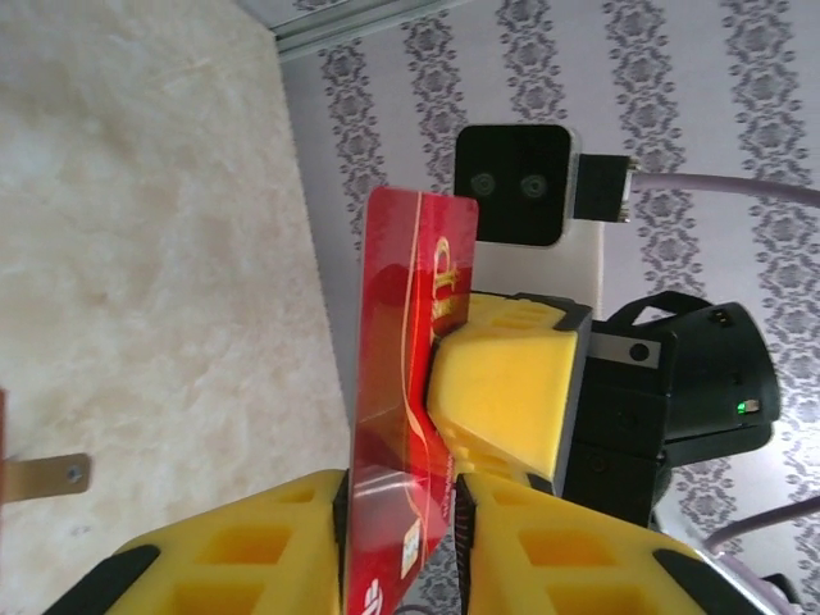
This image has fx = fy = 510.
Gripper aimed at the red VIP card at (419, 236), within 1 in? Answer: No
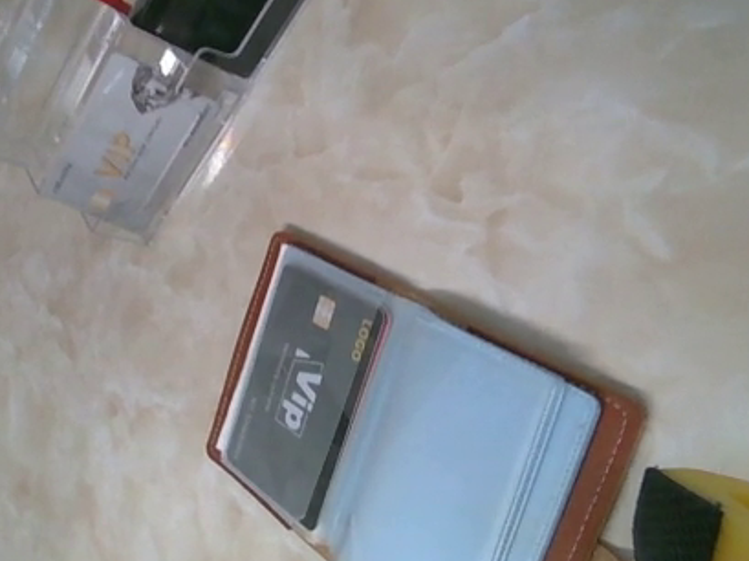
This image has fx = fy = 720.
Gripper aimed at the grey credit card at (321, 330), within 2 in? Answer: No
